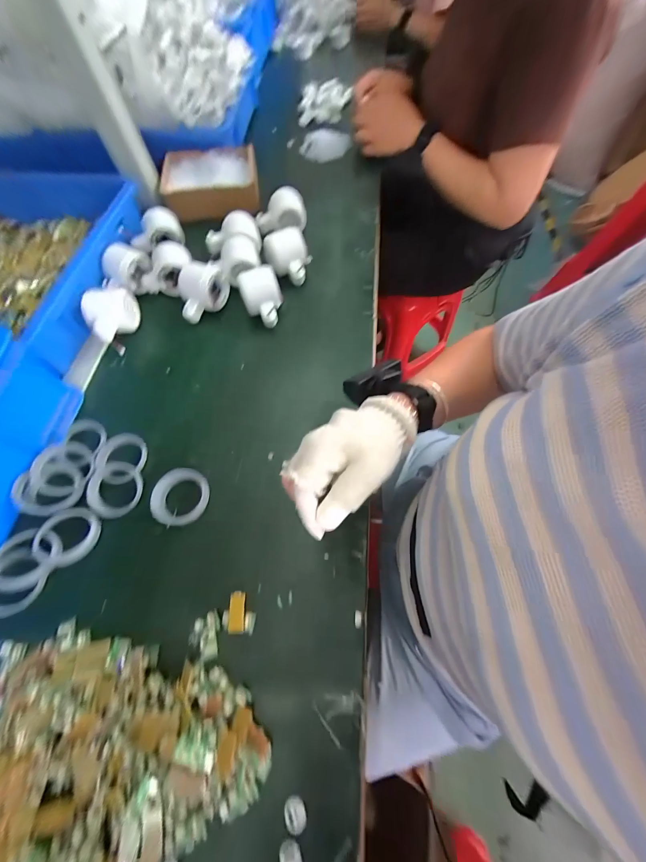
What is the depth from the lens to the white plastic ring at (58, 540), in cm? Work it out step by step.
Opposite edges: (43, 561), (92, 512)
Real span across the line of sight ~ 7.7 cm
Apparent span = sqrt((92 - 43)**2 + (561 - 512)**2) = 69 px
Focal length ~ 300 px
Distance from the camera = focal length * real span / apparent span = 300 * 7.7 / 69 = 33.5 cm
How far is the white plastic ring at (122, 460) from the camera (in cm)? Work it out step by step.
Opposite edges: (95, 458), (147, 458)
Real span across the line of sight ~ 6.5 cm
Apparent span = 147 - 95 = 52 px
Distance from the camera = focal length * real span / apparent span = 300 * 6.5 / 52 = 37.5 cm
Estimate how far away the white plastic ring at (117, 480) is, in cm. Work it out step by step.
Opposite edges: (114, 461), (114, 519)
Real span across the line of sight ~ 6.8 cm
Apparent span = 519 - 461 = 58 px
Distance from the camera = focal length * real span / apparent span = 300 * 6.8 / 58 = 35.2 cm
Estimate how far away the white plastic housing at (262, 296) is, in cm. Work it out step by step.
Opposite edges: (252, 268), (272, 328)
Real span across the line of sight ~ 9.4 cm
Apparent span = sqrt((272 - 252)**2 + (328 - 268)**2) = 63 px
Distance from the camera = focal length * real span / apparent span = 300 * 9.4 / 63 = 44.8 cm
